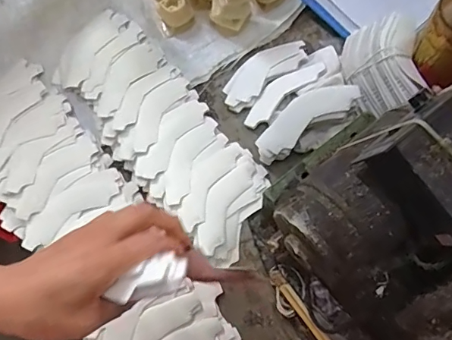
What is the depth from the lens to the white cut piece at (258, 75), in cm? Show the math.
Opposite edges: (226, 105), (302, 40)
Physical span across the line of sight ≈ 12.7 cm
Span in pixels = √((302 - 226)² + (105 - 40)²) = 100 px
Focal length ≈ 460 px
Depth = focal length · physical span / span in pixels = 460 · 12.7 / 100 = 58.4 cm
